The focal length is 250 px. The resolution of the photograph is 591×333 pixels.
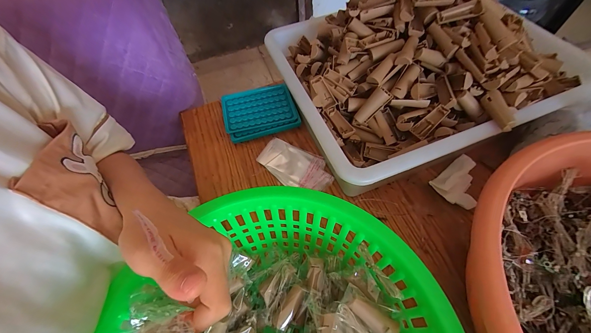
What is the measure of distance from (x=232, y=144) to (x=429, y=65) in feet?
1.09

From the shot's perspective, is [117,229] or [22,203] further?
[117,229]

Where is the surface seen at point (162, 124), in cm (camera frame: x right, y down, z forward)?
(-27.5, -8.7, 51.8)

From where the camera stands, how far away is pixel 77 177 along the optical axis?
0.21 metres

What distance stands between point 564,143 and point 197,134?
516 mm

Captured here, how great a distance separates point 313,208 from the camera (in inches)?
11.13

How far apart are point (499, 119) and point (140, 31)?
51.9 cm

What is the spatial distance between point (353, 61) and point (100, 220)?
0.35m

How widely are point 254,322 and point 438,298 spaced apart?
186mm

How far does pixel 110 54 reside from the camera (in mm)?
407

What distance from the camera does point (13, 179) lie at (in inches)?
6.94

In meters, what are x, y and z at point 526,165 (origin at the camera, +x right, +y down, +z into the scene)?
(0.226, -0.001, 0.246)

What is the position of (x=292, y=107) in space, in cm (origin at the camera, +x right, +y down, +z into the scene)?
(-0.7, -11.1, 47.6)

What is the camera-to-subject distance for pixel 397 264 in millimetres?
248

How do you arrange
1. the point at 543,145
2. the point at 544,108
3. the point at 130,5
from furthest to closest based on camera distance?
the point at 130,5 > the point at 544,108 > the point at 543,145

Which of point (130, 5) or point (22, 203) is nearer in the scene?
point (22, 203)

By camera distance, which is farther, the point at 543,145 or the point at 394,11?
the point at 394,11

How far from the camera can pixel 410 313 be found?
9.71 inches

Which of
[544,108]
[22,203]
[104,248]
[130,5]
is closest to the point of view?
[22,203]

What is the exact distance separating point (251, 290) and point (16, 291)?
0.724 ft

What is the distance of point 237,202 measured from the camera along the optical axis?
0.28 m

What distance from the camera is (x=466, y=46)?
11.84 inches

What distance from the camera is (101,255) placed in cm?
24.0
